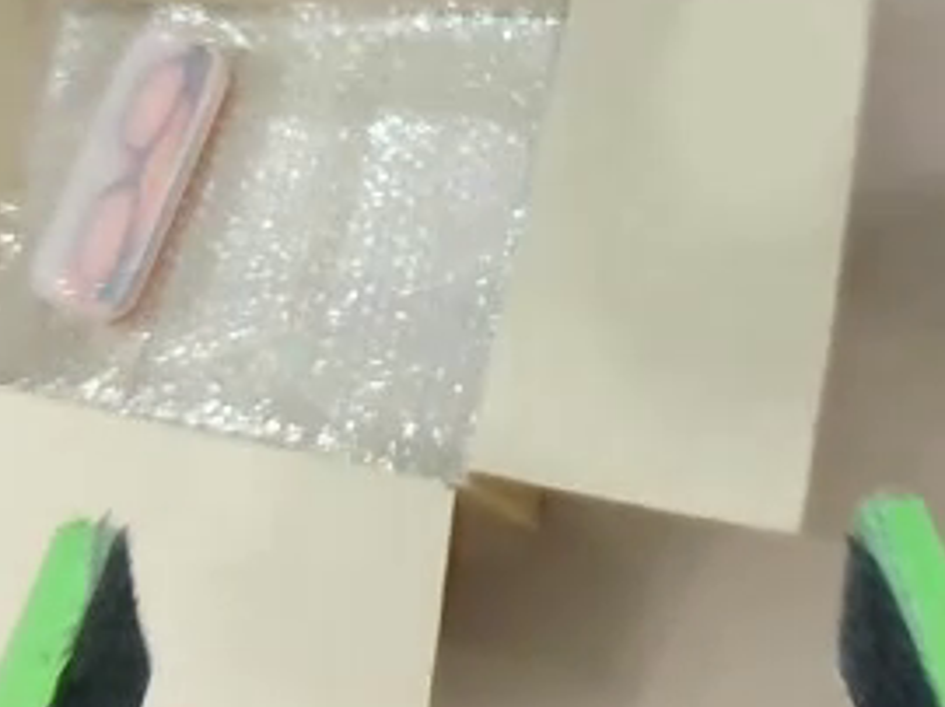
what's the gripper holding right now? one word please nothing
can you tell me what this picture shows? a blurry view from above of an open cardboard box with bubble wrap and a pinkish translucent case in it, with two green and black gripper fingers at the bottom edges.
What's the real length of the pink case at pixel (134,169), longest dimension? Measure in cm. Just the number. 16.0
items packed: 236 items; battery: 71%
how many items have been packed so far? 236 items have been packed so far.
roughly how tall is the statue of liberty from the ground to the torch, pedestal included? it's about 93 meters tall, or around 305 feet.
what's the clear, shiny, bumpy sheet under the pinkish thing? bubble wrap
